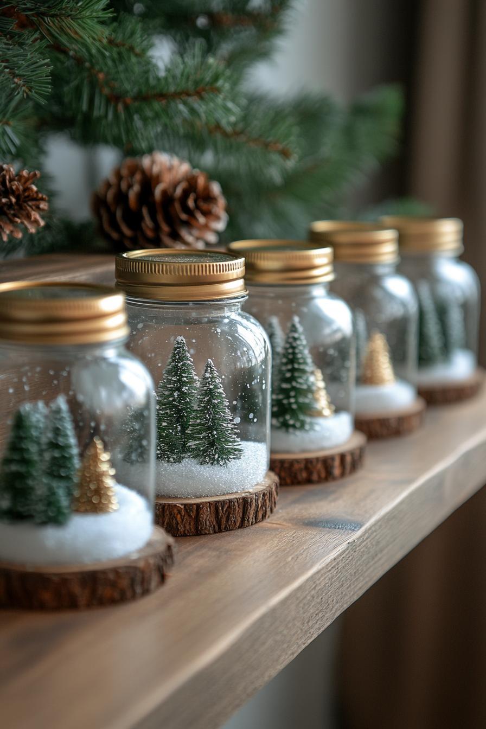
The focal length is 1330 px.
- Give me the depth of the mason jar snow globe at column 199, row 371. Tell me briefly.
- It's roughly 719 mm from the lens.
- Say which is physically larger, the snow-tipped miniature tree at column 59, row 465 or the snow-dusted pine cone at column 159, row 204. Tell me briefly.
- I think the snow-dusted pine cone.
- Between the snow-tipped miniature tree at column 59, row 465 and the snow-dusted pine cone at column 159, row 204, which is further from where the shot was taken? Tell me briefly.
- The snow-dusted pine cone is the farther one.
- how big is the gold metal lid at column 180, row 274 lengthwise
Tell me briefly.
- Estimated 68 mm.
